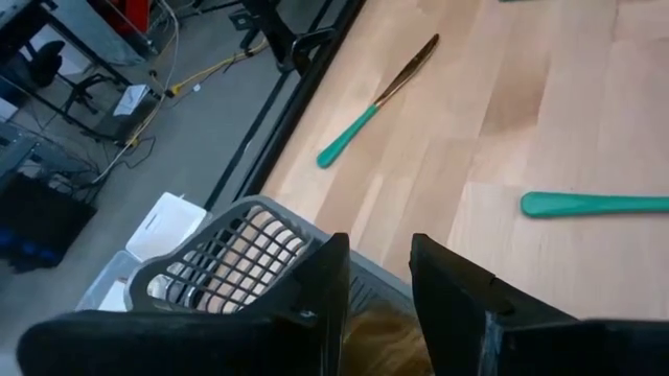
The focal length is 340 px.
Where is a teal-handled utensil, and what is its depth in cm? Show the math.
Location: (326, 158)
Opposite edges: (318, 165), (437, 43)
Size in the image = √((437 − 318)² + (165 − 43)²) = 170 px
Physical size ≈ 22.1 cm
Depth = focal length × physical size / size in the image = 340 × 22.1 / 170 = 44.2 cm
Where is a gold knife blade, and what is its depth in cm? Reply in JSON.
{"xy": [416, 63], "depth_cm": 42.9}
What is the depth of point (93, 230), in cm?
238.0
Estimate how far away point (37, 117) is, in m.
2.997
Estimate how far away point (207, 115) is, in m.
2.523
